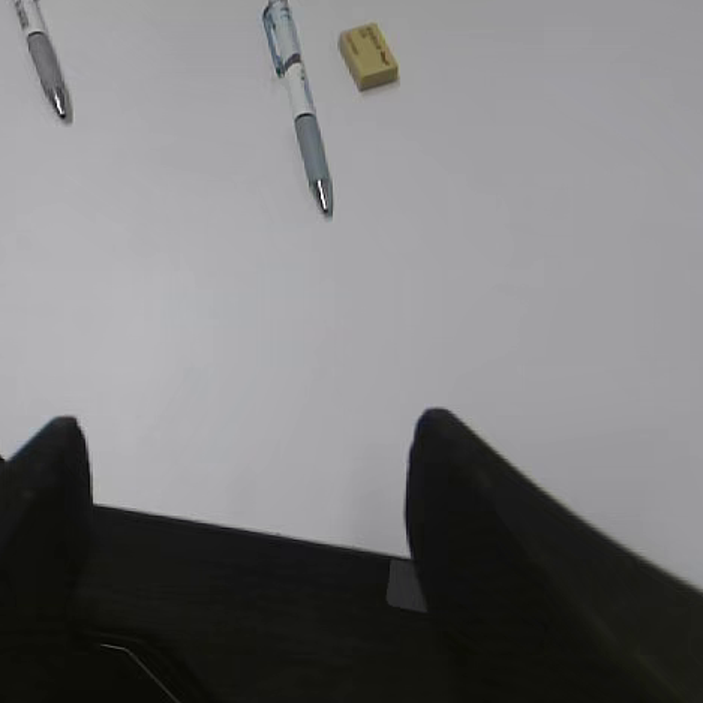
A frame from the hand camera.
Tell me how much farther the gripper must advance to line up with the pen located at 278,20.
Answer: 32.7 centimeters
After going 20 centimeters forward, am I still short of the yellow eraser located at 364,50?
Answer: yes
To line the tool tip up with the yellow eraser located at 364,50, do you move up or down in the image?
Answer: up
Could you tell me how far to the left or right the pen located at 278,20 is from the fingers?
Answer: right: 2.1 centimeters
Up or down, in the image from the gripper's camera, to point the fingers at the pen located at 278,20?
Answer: up
